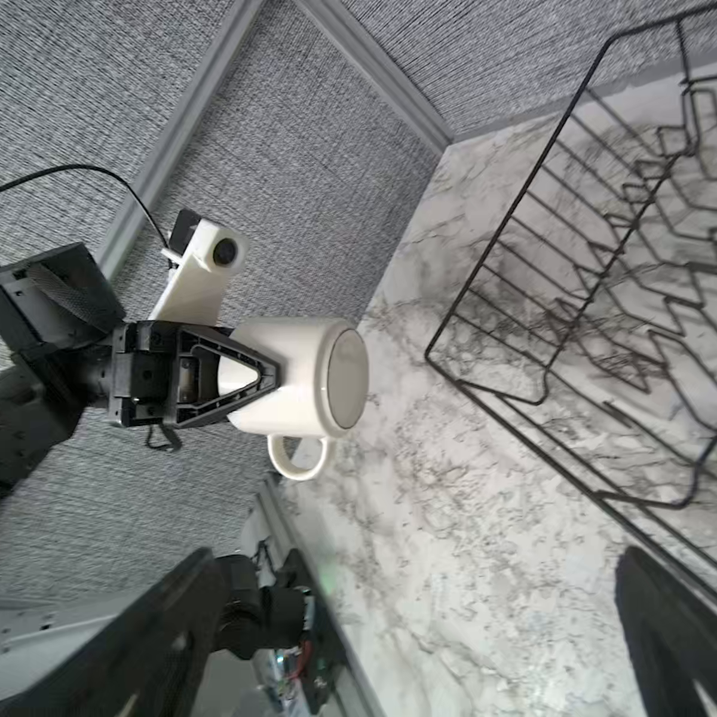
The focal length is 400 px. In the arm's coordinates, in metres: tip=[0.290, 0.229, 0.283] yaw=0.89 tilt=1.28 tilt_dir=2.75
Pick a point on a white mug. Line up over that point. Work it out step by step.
White mug: pixel (302, 378)
Going straight down, the gripper lands at: (705, 649)
Gap right in the picture ≈ -0.125 m
Gap up in the picture ≈ 0.129 m
Picture right, in the arm's axes = (cos(yaw), sin(yaw)) = (cos(0.89), sin(0.89)) = (0.629, 0.777)
Picture up, in the arm's axes = (-sin(yaw), cos(yaw)) = (-0.777, 0.629)
Move = gap right × picture right + gap up × picture up = -0.125 × (0.629, 0.777) + 0.129 × (-0.777, 0.629) = (-0.179, -0.016) m
New position = tip + move = (0.290, 0.229) + (-0.179, -0.016) = (0.111, 0.213) m
Distance to move = √((-0.179)² + (-0.016)²) = 0.180 m
Already lined up (within 0.02 m)? 0.180 ≥ 0.02, so no
